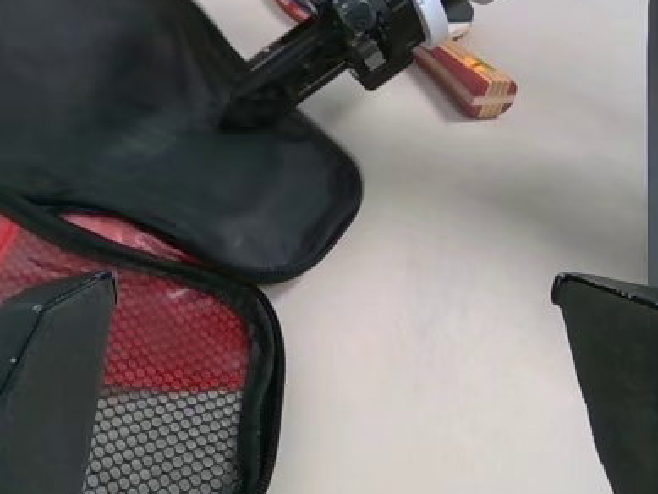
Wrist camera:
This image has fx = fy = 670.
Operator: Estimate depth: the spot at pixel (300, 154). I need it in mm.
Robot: 337
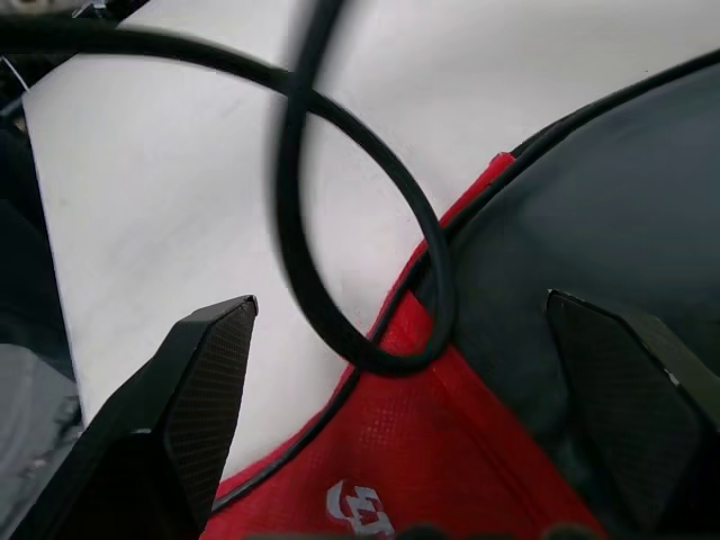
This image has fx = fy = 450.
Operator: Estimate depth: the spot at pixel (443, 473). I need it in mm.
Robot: 98
